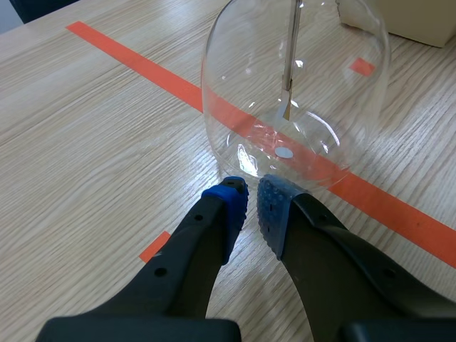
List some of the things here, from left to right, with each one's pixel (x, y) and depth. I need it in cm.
- clear glass bowl: [341, 58]; 24.2 cm
- beige cardboard box: [429, 22]; 23.1 cm

